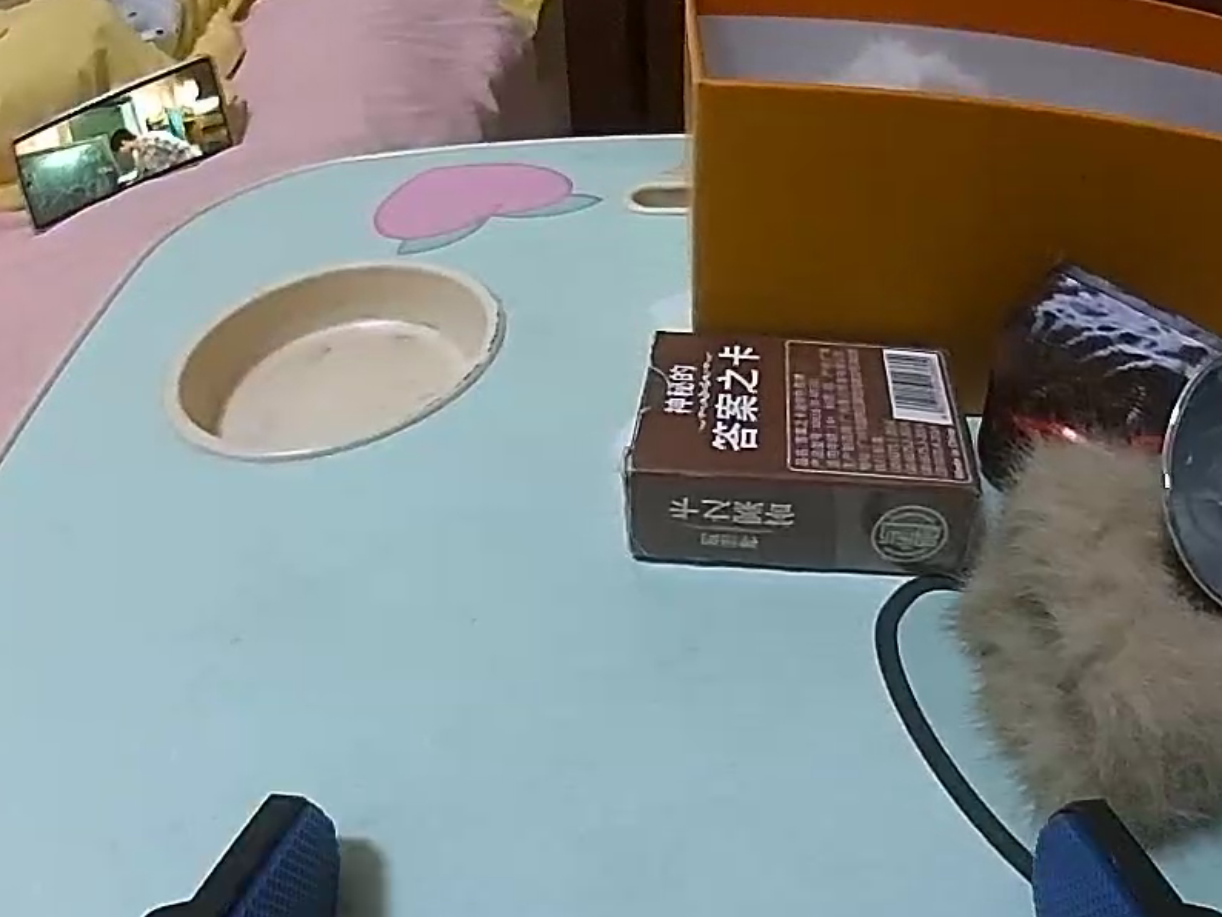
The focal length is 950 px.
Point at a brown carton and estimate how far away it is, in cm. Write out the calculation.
Location: (801, 454)
Opposite edges: (627, 444), (983, 465)
Apparent span = sqrt((983 - 627)^2 + (465 - 444)^2) = 357 px
True span ≈ 5.6 cm
Depth = focal length * true span / apparent span = 950 * 5.6 / 357 = 14.9 cm
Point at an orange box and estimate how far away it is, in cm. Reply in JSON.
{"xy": [1118, 263], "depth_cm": 15.6}
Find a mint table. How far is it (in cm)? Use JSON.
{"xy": [457, 754], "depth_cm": 13.0}
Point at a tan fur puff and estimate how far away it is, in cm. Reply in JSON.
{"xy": [1127, 670], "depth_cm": 10.5}
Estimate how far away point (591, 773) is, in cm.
12.8
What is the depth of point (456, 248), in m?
0.235
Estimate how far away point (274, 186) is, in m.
0.274
